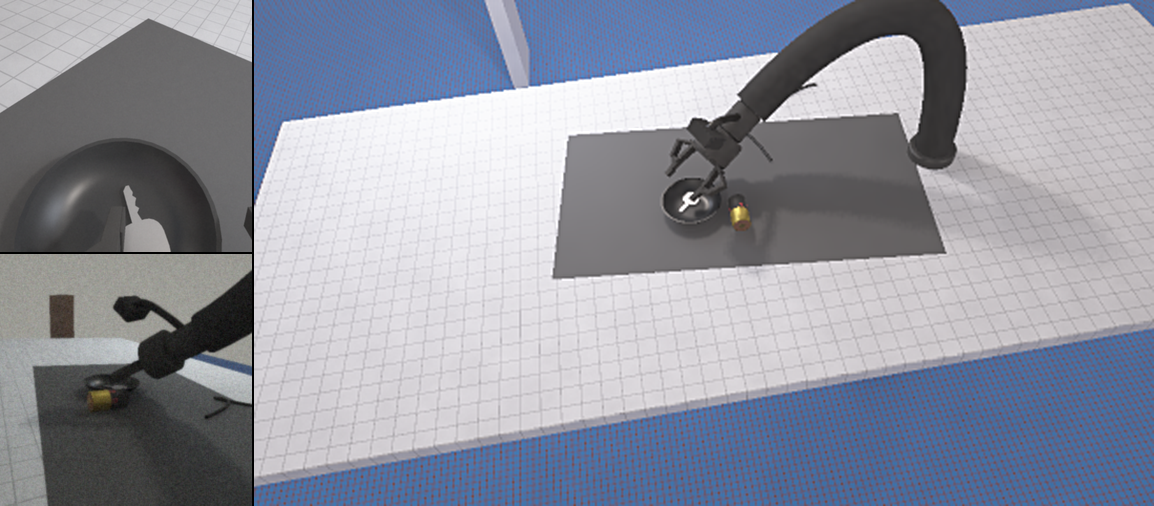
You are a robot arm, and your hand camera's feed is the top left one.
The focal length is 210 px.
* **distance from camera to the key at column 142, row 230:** 13 cm.
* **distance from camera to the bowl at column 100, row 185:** 15 cm.
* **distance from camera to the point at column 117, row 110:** 20 cm.
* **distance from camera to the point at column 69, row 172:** 15 cm.
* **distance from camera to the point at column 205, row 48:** 27 cm.
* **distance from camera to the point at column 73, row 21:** 30 cm.
